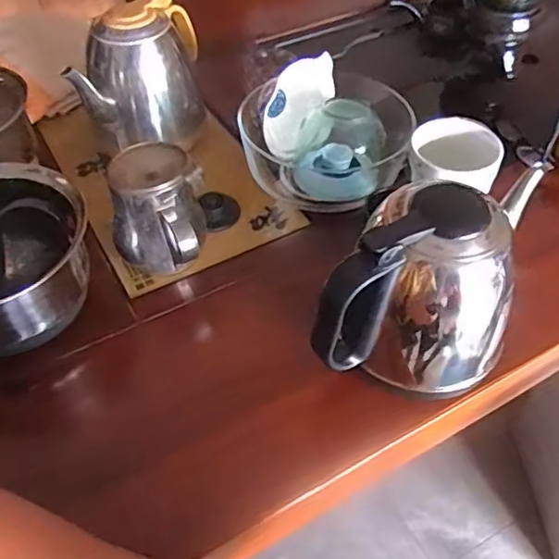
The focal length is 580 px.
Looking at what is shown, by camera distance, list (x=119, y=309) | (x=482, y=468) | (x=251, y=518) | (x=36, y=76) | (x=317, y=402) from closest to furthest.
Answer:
(x=251, y=518) < (x=317, y=402) < (x=119, y=309) < (x=36, y=76) < (x=482, y=468)

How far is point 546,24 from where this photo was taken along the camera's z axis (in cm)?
89.8

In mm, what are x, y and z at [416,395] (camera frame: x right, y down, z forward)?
(105, 89, 444)

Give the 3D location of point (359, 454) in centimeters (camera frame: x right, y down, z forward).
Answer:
(5.9, 12.9, 42.6)

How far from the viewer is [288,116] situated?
25.53 inches

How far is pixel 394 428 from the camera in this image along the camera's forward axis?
1.420 ft

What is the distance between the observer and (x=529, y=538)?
1.033 m

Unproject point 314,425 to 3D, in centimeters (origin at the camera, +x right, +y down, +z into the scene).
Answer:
(2.7, 11.3, 44.8)

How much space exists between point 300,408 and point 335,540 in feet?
2.324

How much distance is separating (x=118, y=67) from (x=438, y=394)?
0.491 meters

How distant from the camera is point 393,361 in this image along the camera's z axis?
1.562ft

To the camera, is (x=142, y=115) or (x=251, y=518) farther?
(x=142, y=115)

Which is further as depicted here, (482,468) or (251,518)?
(482,468)

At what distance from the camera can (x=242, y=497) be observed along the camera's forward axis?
0.412 meters

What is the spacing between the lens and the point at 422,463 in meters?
1.056

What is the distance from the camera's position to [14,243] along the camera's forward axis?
17.82 inches

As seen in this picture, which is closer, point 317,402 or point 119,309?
point 317,402

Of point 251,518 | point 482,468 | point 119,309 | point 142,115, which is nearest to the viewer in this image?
point 251,518

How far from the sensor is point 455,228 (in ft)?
1.234

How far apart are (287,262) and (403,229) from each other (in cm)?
19.8

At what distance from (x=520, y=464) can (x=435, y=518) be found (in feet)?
0.602

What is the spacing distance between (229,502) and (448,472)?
29.51 inches

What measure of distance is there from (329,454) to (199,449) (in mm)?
98
